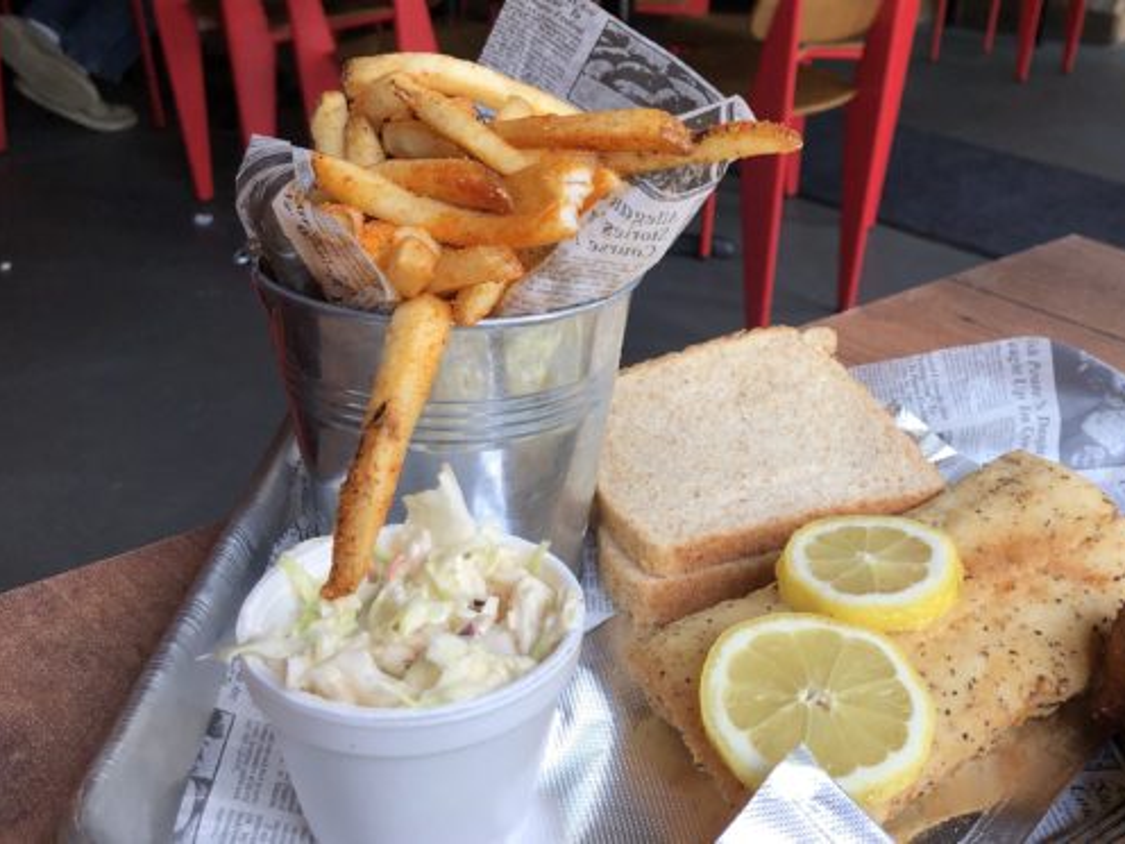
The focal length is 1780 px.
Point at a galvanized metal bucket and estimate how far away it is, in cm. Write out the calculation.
Location: (470, 411)
Opposite edges: (280, 366), (602, 434)
Apparent size = √((602 − 280)² + (434 − 366)²) = 329 px
True size ≈ 10.3 cm
Depth = focal length × true size / apparent size = 1780 × 10.3 / 329 = 55.7 cm
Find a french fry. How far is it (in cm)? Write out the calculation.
Location: (386, 436)
Opposite edges: (334, 597), (429, 296)
Apparent size = √((429 − 334)² + (597 − 296)²) = 316 px
True size ≈ 8.4 cm
Depth = focal length × true size / apparent size = 1780 × 8.4 / 316 = 47.3 cm
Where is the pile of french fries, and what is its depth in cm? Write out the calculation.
Location: (466, 221)
Opposite edges: (325, 593), (547, 94)
Apparent size = √((547 − 325)² + (593 − 94)²) = 546 px
True size ≈ 15.9 cm
Depth = focal length × true size / apparent size = 1780 × 15.9 / 546 = 51.8 cm
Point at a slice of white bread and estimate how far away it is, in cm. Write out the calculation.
Location: (749, 448)
Opposite edges: (599, 475), (903, 434)
Apparent size = √((903 − 599)² + (475 − 434)²) = 307 px
True size ≈ 11.5 cm
Depth = focal length × true size / apparent size = 1780 × 11.5 / 307 = 66.7 cm
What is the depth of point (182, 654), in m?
0.530
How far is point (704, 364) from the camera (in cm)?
71.9
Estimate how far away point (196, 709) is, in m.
0.522
